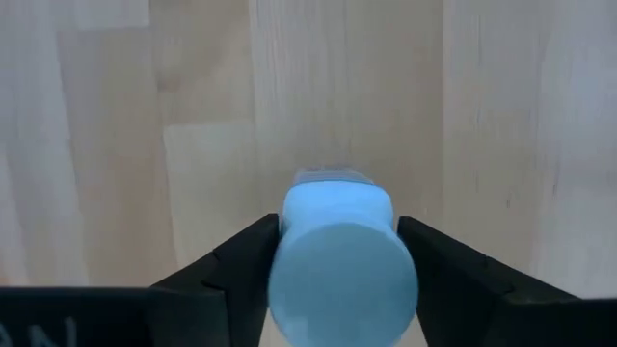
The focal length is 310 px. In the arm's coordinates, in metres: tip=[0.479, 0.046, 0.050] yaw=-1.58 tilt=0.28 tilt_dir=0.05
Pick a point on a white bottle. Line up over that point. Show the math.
White bottle: pixel (339, 260)
Going straight down, the gripper lands at: (340, 230)
Error right in the image ≈ -0.002 m
Error up in the image ≈ 0.000 m
Image right, in the arm's axes = (cos(yaw), sin(yaw)) = (cos(-1.58), sin(-1.58)) = (-0.009, -1.000)
Image up, in the arm's axes = (-sin(yaw), cos(yaw)) = (1.000, -0.009)
Move = error right × image right + error up × image up = -0.002 × (-0.009, -1.000) + 0.000 × (1.000, -0.009) = (0.000, 0.002) m
Target = tip + move = (0.479, 0.046) + (0.000, 0.002) = (0.479, 0.048) m
Distance to move = √(0.000² + 0.002²) = 0.002 m
Lined up to begin with (within 0.02 m)? 0.002 < 0.02, so yes
